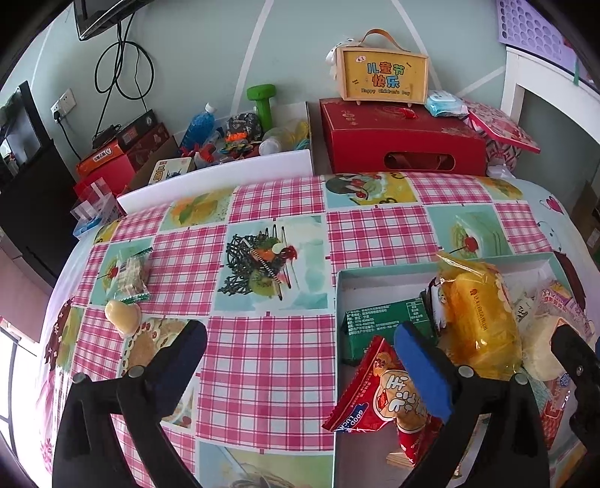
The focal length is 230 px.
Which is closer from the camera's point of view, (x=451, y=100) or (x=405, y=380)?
(x=405, y=380)

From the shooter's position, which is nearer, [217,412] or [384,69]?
[217,412]

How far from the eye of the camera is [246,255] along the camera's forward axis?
10.24 inches

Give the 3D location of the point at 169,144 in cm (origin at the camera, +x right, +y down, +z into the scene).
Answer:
(-38.2, -33.7, 54.4)

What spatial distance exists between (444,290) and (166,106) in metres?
0.757

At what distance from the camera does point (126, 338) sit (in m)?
0.213

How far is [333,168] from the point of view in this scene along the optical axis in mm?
389

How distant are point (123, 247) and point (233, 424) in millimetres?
321

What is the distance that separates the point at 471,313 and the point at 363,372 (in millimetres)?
85

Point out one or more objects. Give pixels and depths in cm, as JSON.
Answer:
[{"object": "red gift box", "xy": [404, 141], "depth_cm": 33.9}, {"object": "teal box", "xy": [383, 270], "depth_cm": 19.5}, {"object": "yellow handled case", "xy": [383, 77], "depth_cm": 36.2}, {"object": "green dumbbell", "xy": [262, 103], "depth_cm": 46.8}, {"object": "wafer packet", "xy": [132, 275], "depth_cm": 24.2}]

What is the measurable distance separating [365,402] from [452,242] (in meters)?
0.204

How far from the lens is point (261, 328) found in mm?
207

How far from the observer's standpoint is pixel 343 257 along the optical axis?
0.787 feet

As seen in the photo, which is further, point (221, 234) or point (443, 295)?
point (221, 234)

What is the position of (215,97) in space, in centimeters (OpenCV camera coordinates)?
(-22.5, -43.7, 48.3)

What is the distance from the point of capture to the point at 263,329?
0.676 ft

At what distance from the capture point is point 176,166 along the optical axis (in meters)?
0.447

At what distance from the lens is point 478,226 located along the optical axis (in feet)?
0.744
